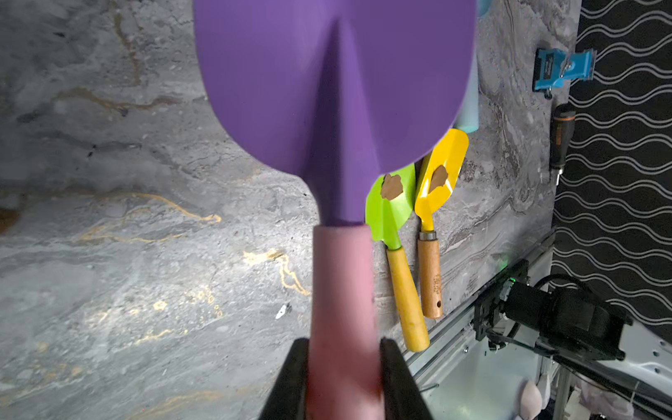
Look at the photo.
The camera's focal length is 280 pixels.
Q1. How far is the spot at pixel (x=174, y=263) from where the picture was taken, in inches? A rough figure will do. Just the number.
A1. 6

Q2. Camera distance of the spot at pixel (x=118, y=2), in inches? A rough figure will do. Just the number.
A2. 5

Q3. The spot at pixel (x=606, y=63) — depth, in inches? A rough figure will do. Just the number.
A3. 21

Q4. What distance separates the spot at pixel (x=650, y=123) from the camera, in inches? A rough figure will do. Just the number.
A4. 20

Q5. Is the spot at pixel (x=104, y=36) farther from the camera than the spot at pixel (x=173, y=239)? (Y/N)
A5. N

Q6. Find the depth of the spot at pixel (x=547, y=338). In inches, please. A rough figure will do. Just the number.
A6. 16

